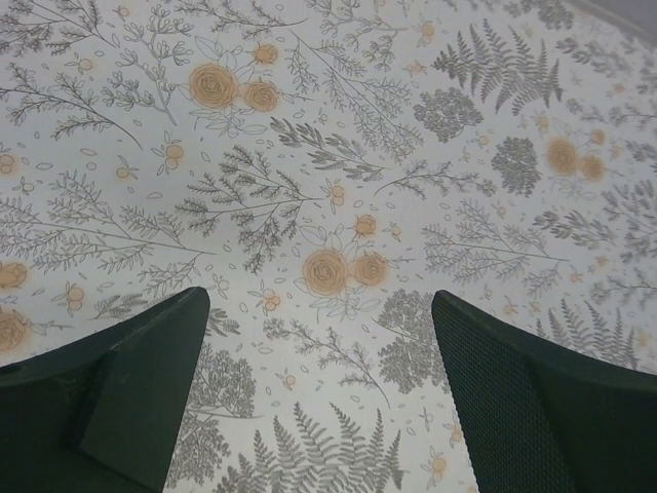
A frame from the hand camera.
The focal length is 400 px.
From where the picture was taken, the point at (573, 73) is about 0.437 m away.
The scene depth at the point at (331, 319) is 0.340 m.
The direct distance between the point at (331, 319) and the point at (573, 73) works out to 0.382 m.
Comparing the point at (241, 138) with the point at (442, 25), the nearer to the camera is the point at (241, 138).
